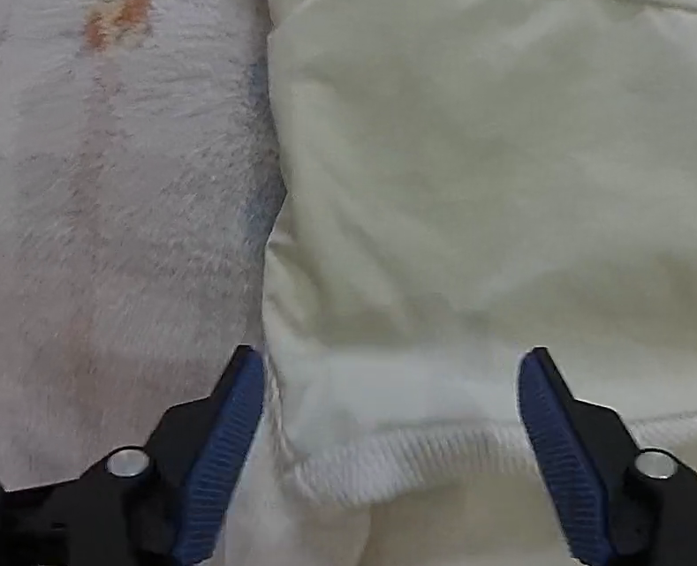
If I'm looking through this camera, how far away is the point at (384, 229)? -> Around 5.1 in
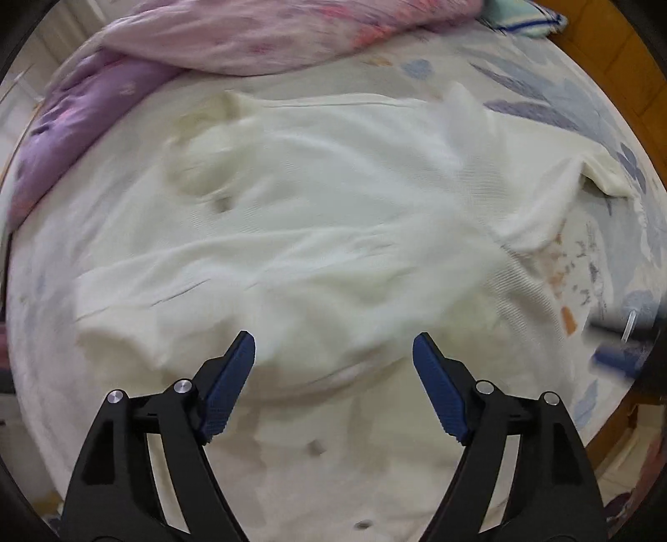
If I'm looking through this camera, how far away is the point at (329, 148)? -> Around 8.6 in
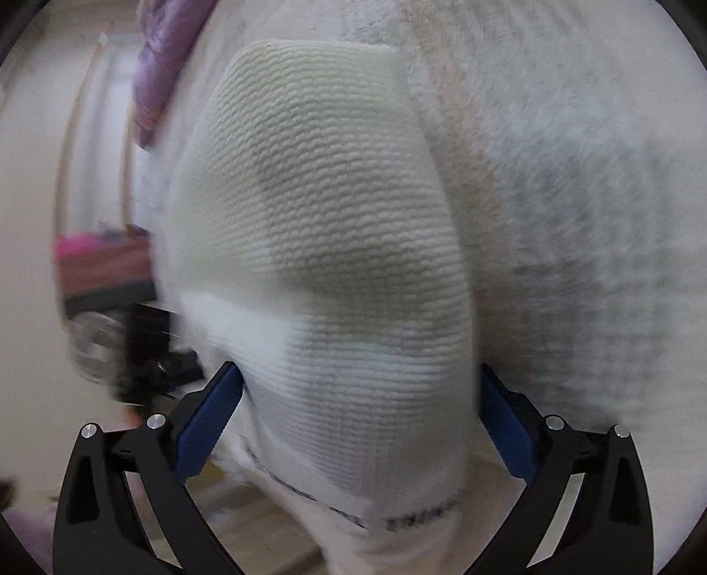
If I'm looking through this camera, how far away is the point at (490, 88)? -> Around 3.7 in
